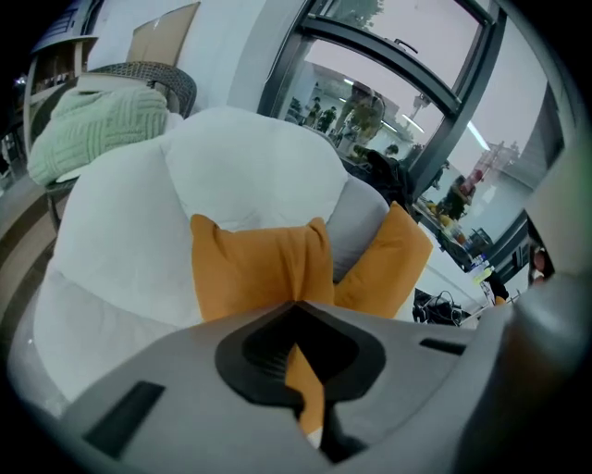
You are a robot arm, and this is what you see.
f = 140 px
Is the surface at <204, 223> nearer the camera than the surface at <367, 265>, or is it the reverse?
The surface at <204, 223>.

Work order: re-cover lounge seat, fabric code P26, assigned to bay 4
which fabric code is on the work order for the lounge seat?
The fabric code is P26.

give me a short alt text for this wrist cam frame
Gripper facing a padded white seat with orange cushions

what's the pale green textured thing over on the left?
It's a soft, folded fabric item, like a knitted blanket or cushion, on a chair.

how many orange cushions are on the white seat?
Two

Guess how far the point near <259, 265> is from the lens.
0.118 metres.

